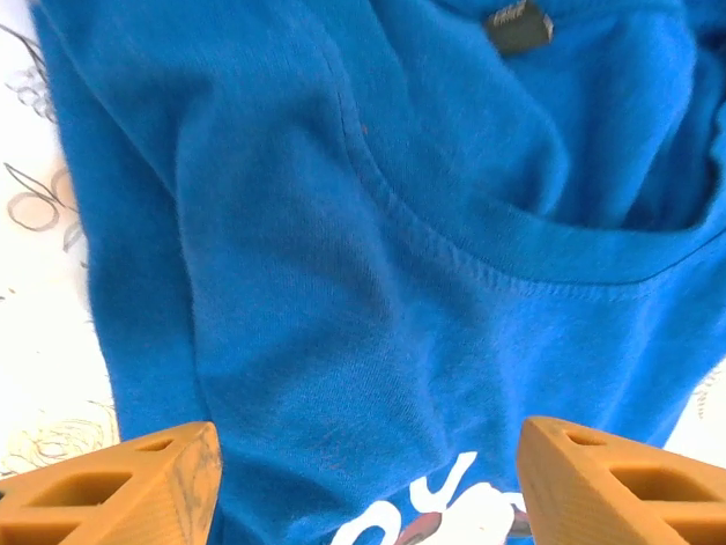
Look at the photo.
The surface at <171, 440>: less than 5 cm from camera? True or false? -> False.
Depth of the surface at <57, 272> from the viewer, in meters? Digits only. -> 0.104
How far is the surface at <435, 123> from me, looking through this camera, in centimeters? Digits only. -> 11.7
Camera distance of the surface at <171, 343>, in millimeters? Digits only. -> 118
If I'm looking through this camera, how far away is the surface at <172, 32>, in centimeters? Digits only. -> 9.2
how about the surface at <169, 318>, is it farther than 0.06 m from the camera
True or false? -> True.
